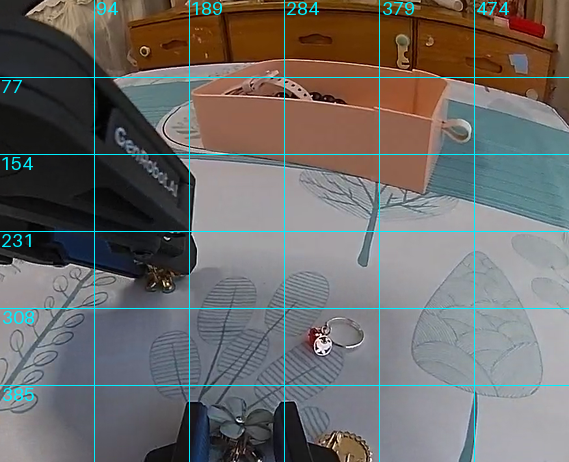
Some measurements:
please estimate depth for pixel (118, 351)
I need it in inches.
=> 5.9 in
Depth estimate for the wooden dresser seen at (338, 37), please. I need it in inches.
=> 36.4 in
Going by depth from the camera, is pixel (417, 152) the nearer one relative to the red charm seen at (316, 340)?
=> No
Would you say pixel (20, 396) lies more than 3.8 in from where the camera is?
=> Yes
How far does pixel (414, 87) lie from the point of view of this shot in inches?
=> 12.6 in
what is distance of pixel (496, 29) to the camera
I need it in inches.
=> 29.4 in
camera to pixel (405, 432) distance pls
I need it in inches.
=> 4.6 in
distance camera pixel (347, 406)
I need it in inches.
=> 5.0 in
